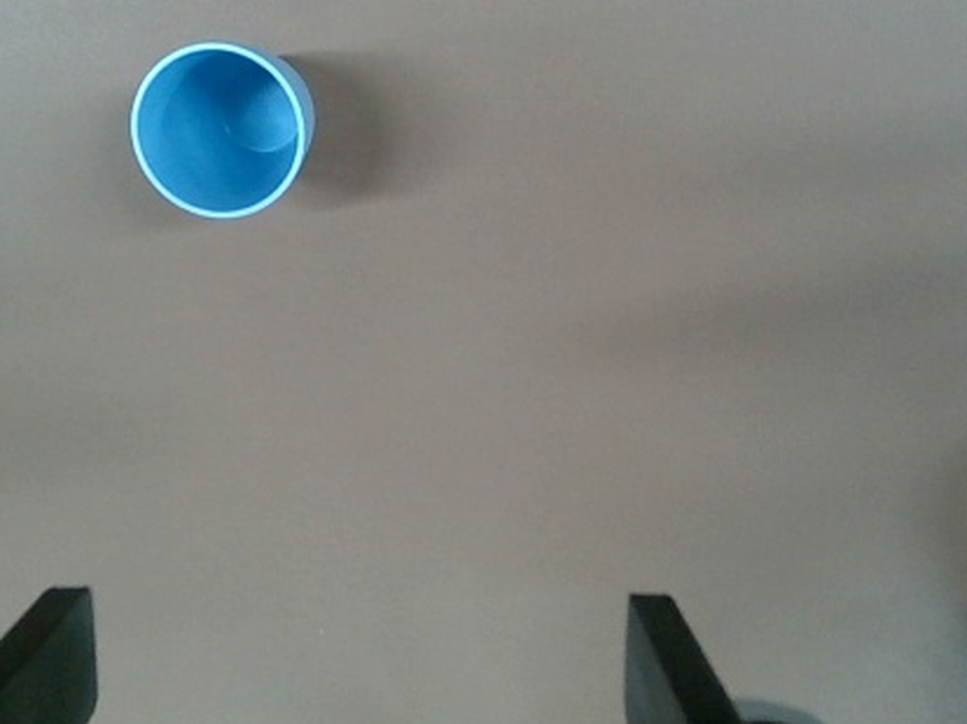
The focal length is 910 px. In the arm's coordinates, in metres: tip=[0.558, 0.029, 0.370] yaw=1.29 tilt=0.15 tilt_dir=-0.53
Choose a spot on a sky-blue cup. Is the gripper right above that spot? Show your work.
Sky-blue cup: pixel (223, 113)
Going straight down, the gripper lands at: (426, 223)
Offset right in the image ≈ -0.112 m
Offset up in the image ≈ 0.064 m
Image right, in the arm's axes = (cos(yaw), sin(yaw)) = (cos(1.29), sin(1.29)) = (0.277, 0.961)
Image up, in the arm's axes = (-sin(yaw), cos(yaw)) = (-0.961, 0.277)
Move = offset right · image right + offset up · image up = -0.112 · (0.277, 0.961) + 0.064 · (-0.961, 0.277) = (-0.093, -0.090) m
Target = tip + move = (0.558, 0.029) + (-0.093, -0.090) = (0.465, -0.061) m
Distance to move = √((-0.093)² + (-0.090)²) = 0.129 m
Lined up (within 0.02 m)? 0.129 ≥ 0.02, so no
